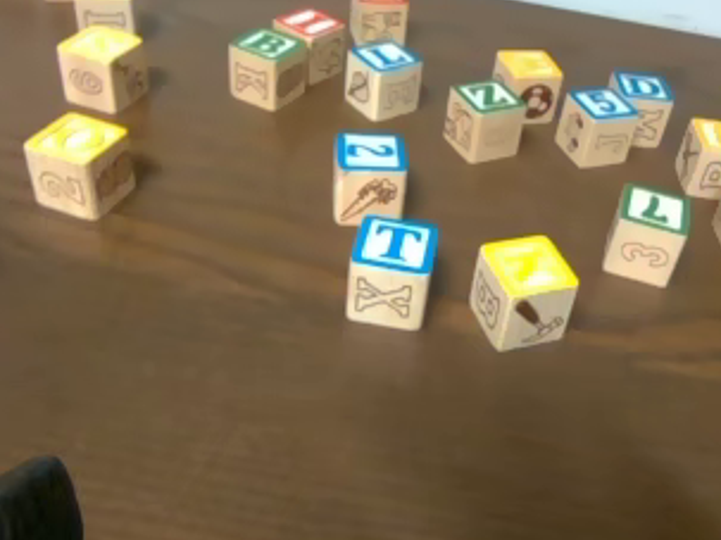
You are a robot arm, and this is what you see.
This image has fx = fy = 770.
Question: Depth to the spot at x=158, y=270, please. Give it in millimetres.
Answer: 319 millimetres.

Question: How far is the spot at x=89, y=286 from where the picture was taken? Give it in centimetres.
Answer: 31.0 centimetres.

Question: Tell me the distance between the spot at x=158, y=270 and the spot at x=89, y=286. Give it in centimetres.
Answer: 2.6 centimetres.

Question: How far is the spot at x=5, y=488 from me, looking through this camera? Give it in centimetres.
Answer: 8.9 centimetres.

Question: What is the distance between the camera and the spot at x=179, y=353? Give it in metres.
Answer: 0.287 metres.

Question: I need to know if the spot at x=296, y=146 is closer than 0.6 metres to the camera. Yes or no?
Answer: Yes.

